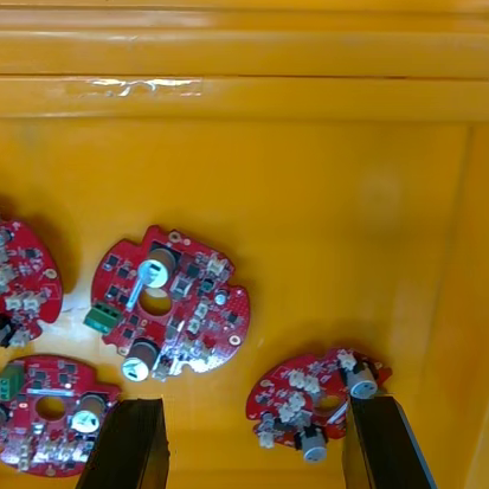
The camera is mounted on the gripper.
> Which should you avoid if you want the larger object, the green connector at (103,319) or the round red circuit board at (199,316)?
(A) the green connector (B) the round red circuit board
(A) the green connector
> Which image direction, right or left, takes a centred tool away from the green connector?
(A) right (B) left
(A) right
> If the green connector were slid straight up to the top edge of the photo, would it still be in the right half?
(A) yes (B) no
(B) no
